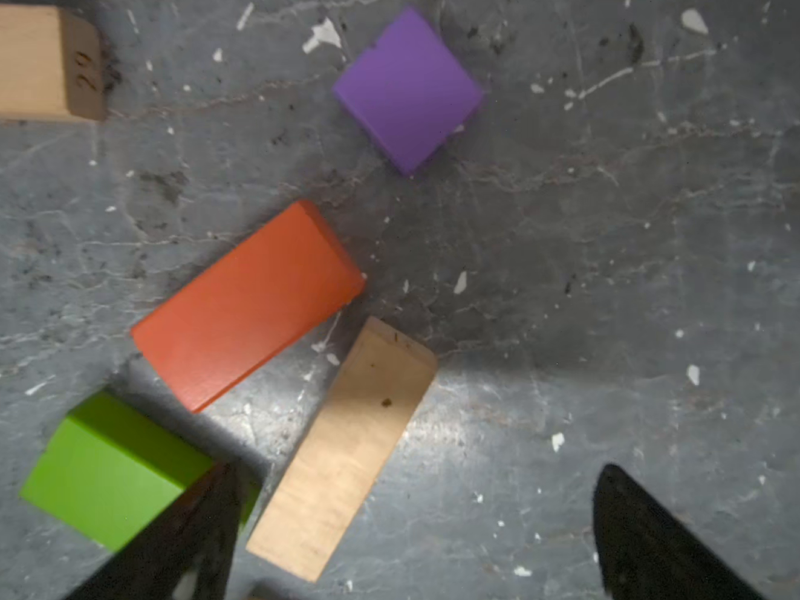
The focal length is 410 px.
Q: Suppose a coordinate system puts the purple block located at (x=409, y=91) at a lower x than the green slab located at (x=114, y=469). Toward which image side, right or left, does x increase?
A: left
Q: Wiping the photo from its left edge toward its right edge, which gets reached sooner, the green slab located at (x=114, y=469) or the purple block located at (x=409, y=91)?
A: the green slab
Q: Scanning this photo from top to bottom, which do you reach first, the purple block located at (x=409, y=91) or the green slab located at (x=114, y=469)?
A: the purple block
